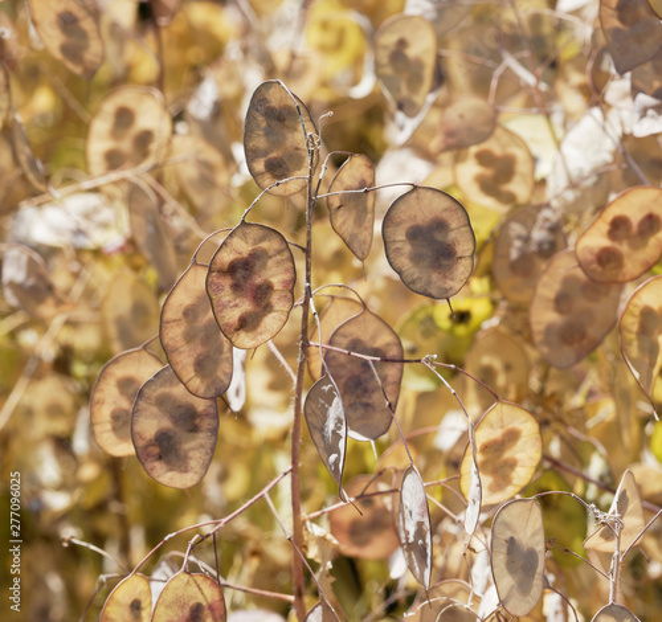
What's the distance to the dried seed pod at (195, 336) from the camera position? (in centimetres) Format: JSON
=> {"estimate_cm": 37.4}
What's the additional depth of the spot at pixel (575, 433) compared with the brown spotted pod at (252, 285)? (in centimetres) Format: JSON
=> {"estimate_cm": 13.2}
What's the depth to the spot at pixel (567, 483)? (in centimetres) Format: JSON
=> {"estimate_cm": 48.0}
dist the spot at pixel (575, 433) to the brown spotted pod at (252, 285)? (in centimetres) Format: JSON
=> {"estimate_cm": 19.3}
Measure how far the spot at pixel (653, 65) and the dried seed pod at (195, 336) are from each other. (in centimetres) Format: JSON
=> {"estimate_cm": 21.0}
